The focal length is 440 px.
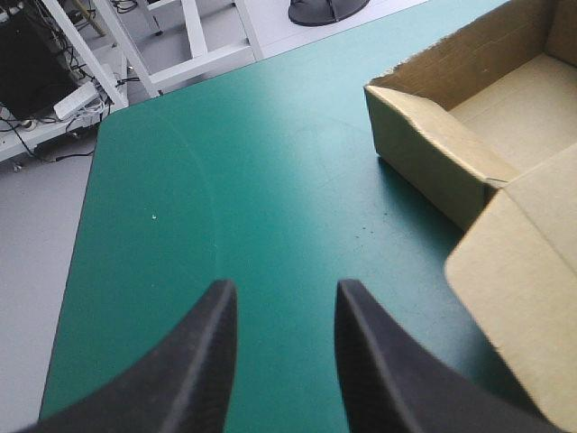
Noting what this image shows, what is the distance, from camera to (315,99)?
683 mm

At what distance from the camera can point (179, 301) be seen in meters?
0.500

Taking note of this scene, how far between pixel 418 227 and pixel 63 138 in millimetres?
2738

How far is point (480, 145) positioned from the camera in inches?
19.12

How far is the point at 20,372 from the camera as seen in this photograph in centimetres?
165.3

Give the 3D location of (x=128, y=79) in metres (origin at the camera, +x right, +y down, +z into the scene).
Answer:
(-0.986, -0.722, 2.828)

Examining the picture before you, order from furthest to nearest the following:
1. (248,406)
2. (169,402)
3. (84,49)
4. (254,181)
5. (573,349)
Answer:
(84,49)
(254,181)
(248,406)
(573,349)
(169,402)

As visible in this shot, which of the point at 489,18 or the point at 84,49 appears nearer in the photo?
the point at 489,18

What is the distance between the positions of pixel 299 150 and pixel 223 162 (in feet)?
0.378

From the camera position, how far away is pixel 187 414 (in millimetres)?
66

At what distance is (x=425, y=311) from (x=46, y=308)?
71.89 inches

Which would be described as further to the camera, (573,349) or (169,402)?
(573,349)

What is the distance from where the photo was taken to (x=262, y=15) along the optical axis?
2898 mm

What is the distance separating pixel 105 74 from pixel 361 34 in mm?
1935

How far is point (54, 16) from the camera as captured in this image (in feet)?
6.209

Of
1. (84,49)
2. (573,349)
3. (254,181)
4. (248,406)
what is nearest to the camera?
(573,349)

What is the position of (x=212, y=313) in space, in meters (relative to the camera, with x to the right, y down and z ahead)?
(-0.016, 0.025, 0.095)

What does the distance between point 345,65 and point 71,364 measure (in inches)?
22.15

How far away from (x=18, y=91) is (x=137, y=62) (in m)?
0.742

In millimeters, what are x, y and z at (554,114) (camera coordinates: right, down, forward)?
(312, -93, 521)

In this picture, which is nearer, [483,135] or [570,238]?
[570,238]

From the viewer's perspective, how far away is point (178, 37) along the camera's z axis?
3030 mm

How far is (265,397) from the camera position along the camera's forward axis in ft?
1.316
